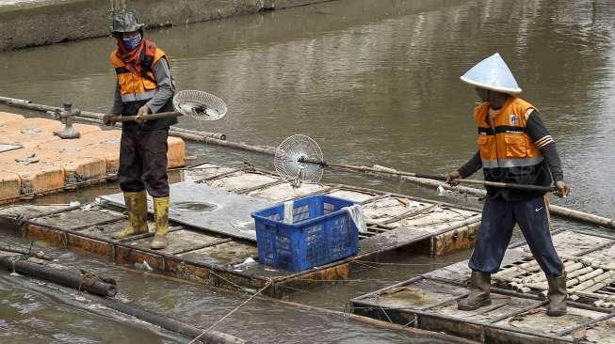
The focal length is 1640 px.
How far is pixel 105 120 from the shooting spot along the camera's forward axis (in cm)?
1266

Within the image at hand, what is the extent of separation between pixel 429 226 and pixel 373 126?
6496mm

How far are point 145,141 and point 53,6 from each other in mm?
18254

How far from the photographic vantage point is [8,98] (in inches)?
885

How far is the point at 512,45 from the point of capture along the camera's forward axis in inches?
1109

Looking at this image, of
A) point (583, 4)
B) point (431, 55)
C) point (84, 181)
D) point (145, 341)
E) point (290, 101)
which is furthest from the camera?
point (583, 4)

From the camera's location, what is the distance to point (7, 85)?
974 inches

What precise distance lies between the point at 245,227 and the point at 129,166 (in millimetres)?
1038

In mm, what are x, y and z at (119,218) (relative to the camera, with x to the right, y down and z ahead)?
(-1581, 391, 13806)

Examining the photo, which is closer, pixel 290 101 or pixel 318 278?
pixel 318 278

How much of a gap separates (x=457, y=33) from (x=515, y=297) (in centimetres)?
2035

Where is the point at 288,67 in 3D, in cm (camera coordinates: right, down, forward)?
(-30, -166, 2600)

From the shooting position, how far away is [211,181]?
15.4 meters

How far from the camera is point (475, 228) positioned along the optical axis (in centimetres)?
1298

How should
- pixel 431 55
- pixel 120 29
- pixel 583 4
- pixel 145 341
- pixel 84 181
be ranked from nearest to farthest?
1. pixel 145 341
2. pixel 120 29
3. pixel 84 181
4. pixel 431 55
5. pixel 583 4

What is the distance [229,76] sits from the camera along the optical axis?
81.9 ft

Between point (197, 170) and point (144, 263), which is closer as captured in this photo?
point (144, 263)

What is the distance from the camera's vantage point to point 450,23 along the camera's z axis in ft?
107

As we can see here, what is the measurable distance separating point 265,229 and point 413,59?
1514 centimetres

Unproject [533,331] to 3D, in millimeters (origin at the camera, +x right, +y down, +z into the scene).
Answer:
(1308, 924, 9516)

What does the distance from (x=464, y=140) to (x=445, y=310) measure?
8.03 meters

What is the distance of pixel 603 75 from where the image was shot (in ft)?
77.2
